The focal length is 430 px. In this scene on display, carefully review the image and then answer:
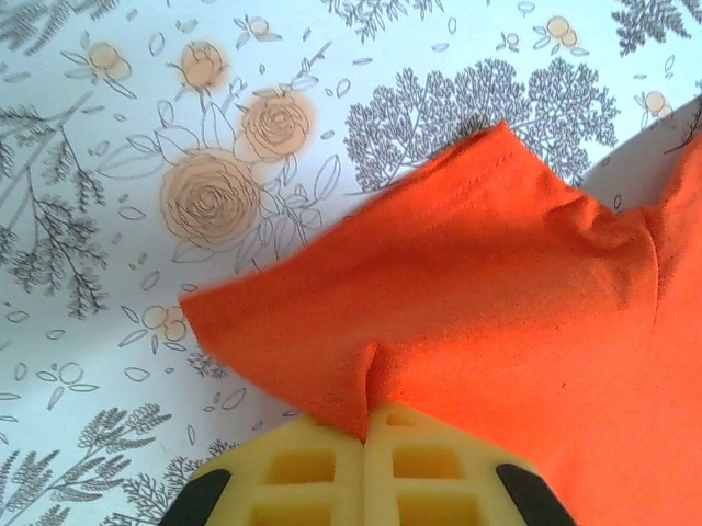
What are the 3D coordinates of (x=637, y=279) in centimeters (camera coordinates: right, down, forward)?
(11.9, 0.7, 17.8)

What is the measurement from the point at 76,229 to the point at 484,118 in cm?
17.8

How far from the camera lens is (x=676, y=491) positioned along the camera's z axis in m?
0.19

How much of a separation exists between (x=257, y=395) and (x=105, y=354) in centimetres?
6.0

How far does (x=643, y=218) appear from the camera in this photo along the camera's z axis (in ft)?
0.62

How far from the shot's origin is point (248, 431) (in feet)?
0.56

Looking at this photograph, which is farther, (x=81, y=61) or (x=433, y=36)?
(x=433, y=36)

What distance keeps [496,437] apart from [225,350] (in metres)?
0.11

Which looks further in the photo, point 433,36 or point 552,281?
point 433,36

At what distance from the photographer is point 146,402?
0.17 metres

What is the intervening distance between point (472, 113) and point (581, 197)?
0.06 metres

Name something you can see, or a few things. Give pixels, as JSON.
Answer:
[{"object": "red-orange t-shirt", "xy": [494, 307]}]

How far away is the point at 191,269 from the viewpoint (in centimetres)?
17.1

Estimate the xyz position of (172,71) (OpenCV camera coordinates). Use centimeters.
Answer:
(-7.5, -7.9, 17.5)

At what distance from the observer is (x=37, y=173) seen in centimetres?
16.6

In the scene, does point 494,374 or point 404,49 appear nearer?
point 494,374

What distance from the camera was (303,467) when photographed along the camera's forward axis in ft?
0.24

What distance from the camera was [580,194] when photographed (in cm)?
19.2
